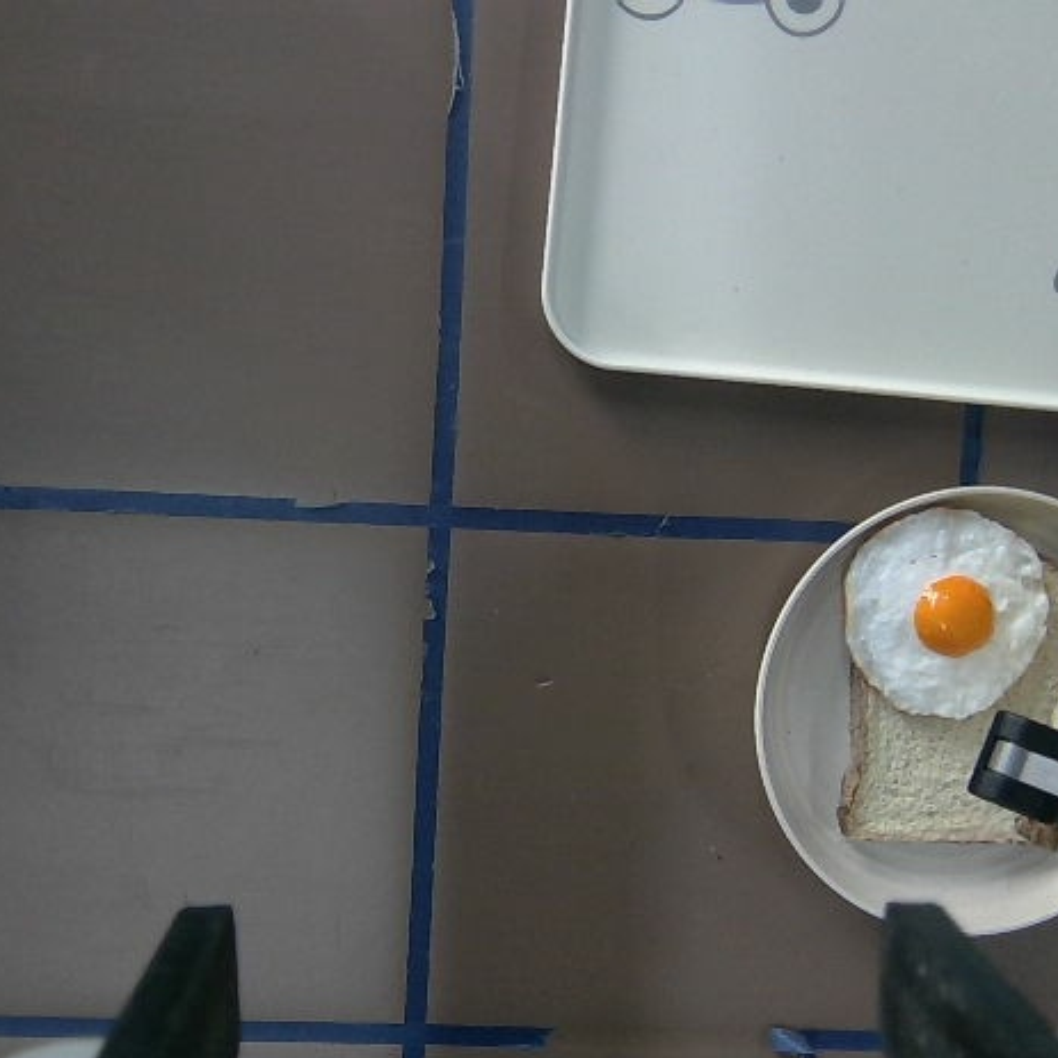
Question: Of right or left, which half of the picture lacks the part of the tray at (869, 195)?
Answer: left

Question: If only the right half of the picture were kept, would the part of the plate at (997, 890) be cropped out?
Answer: no

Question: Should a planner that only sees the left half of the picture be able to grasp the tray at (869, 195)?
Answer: no

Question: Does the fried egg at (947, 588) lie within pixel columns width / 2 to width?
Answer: yes

